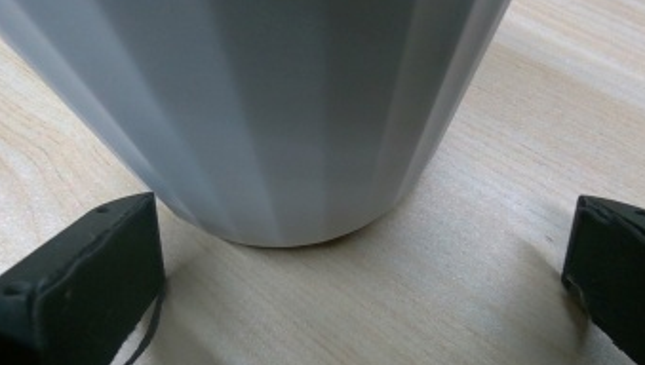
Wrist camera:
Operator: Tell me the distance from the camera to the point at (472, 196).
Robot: 4.3in
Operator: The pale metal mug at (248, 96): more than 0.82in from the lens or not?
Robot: Yes
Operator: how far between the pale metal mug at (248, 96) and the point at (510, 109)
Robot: 3.7in
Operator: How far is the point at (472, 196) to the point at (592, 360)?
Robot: 1.8in
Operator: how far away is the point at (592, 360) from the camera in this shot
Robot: 3.6in
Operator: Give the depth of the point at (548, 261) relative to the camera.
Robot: 4.0in
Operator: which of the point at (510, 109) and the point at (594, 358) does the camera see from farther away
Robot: The point at (510, 109)
